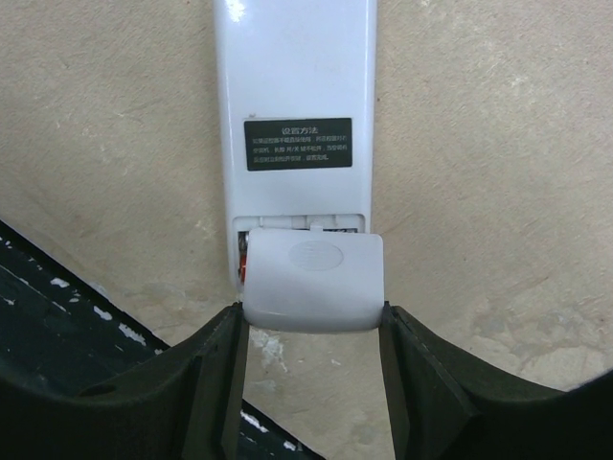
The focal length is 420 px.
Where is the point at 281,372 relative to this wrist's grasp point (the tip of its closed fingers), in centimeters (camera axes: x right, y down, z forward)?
(-1.5, 3.7, 4.1)

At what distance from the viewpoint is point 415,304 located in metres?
0.18

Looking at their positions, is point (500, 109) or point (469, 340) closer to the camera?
point (500, 109)

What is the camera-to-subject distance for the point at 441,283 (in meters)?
0.18

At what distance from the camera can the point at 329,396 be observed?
19.4 centimetres

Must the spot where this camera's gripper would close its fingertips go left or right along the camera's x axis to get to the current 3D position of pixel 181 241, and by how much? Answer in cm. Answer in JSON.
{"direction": "left", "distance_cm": 5.4}

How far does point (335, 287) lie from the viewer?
0.463 ft

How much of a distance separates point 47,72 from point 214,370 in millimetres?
126

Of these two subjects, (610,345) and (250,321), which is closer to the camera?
(250,321)

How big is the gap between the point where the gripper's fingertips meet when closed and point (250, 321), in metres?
0.02

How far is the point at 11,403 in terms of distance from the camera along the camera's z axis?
0.04m

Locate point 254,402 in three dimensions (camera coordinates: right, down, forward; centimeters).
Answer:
(-2.4, 8.0, 19.2)

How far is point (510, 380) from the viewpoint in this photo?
0.08m

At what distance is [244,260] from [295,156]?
4.3 cm

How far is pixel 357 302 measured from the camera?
140mm

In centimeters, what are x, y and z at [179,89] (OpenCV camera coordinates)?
(-4.6, -5.1, 15.4)

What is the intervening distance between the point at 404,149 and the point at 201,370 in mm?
117

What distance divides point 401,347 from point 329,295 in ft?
0.13

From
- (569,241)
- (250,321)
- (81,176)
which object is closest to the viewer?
(250,321)

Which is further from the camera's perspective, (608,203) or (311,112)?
(608,203)

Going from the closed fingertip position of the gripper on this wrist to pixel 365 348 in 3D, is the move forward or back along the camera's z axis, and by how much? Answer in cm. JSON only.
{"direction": "forward", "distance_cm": 4.0}

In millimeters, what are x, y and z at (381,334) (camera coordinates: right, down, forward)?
(25, 35, 136)

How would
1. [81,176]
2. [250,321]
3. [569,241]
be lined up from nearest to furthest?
1. [250,321]
2. [81,176]
3. [569,241]

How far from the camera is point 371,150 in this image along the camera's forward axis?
0.15m

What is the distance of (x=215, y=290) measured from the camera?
6.92 inches

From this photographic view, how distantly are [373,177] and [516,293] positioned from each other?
0.287 ft

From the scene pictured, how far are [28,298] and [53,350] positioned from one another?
2.4 centimetres
